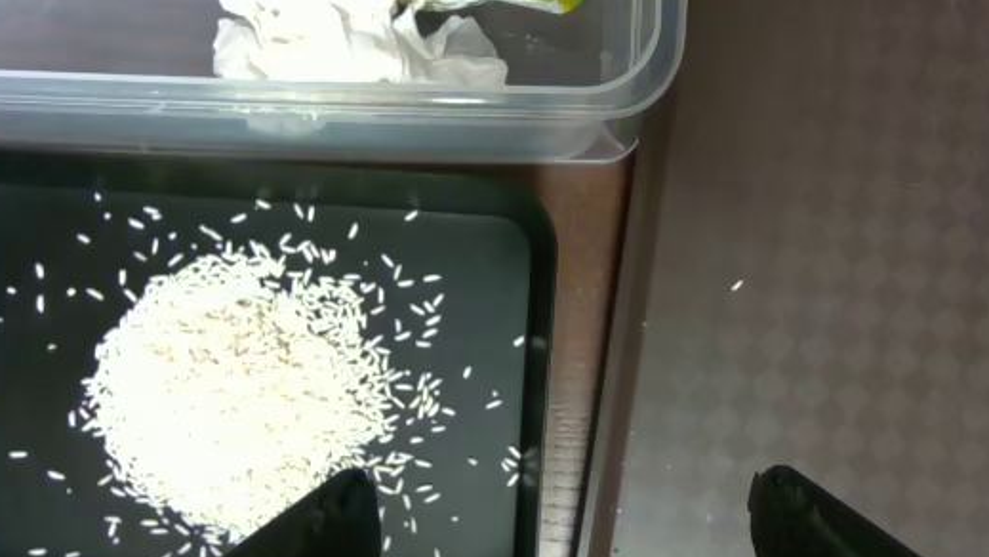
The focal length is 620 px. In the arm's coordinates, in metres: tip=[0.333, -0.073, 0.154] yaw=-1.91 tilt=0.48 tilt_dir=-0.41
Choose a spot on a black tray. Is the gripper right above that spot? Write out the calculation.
Black tray: at (18, 195)
Spot straight below the gripper: (541, 374)
Offset right in the image: about -0.215 m
Offset up in the image: about 0.072 m
Image right, in the arm's axes = (cos(yaw), sin(yaw)) = (cos(-1.91), sin(-1.91)) = (-0.333, -0.943)
Image up, in the arm's axes = (-sin(yaw), cos(yaw)) = (0.943, -0.333)
Move = offset right * image right + offset up * image up = -0.215 * (-0.333, -0.943) + 0.072 * (0.943, -0.333) = (0.139, 0.179) m
Goal = tip + move = (0.333, -0.073) + (0.139, 0.179) = (0.472, 0.106) m
Distance to move = sqrt(0.139^2 + 0.179^2) = 0.227 m
Lined up (within 0.02 m)? 0.227 >= 0.02, so no
